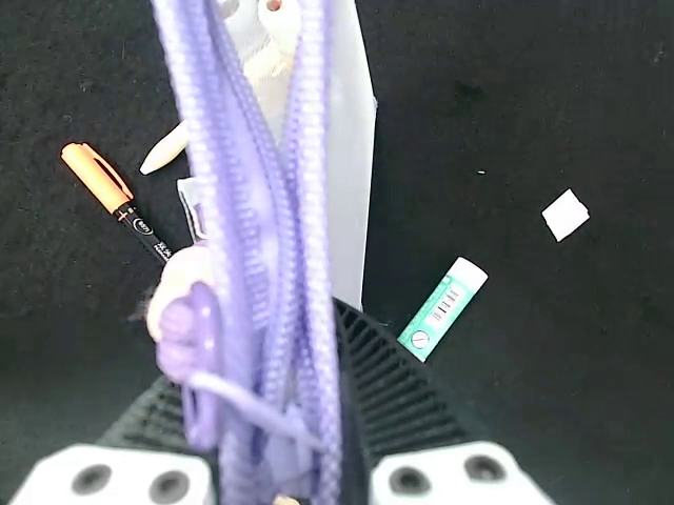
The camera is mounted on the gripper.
Can the hand, opened 1 centimetre, get around the small white square seen at [566, 213]? Answer yes or no. no
